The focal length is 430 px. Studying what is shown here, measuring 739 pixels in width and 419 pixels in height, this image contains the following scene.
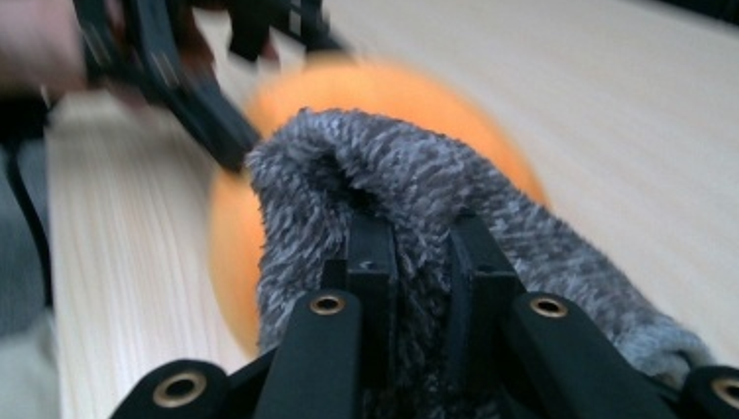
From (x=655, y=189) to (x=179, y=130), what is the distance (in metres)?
0.318

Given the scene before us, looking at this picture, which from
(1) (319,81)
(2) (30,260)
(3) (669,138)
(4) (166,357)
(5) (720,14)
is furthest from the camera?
(5) (720,14)

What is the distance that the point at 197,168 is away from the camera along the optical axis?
27.7cm

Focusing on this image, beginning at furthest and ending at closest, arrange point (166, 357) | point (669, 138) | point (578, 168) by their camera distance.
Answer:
1. point (669, 138)
2. point (578, 168)
3. point (166, 357)

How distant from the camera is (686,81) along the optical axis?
34.9 cm

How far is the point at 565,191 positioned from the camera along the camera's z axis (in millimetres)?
256

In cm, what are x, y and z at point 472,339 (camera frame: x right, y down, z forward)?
(1.8, 2.2, 7.4)

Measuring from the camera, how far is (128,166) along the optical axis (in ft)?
0.917

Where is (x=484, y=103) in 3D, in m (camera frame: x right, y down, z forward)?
(0.089, -0.082, 0.329)

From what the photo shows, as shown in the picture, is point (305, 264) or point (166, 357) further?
point (166, 357)

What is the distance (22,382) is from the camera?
0.247 metres

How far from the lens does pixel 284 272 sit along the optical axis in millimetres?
92

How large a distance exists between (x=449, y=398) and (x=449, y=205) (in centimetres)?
3.8

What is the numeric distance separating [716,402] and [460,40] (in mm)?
408

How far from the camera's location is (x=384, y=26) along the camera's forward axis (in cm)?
44.0

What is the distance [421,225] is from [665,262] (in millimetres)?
193

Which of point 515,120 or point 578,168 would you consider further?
point 515,120

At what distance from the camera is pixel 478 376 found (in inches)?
2.96

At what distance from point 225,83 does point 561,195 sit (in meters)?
0.275

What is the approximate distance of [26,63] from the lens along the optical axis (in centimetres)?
21.7

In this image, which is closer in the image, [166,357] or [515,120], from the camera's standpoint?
[166,357]

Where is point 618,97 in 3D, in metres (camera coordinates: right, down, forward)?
(0.196, -0.089, 0.334)
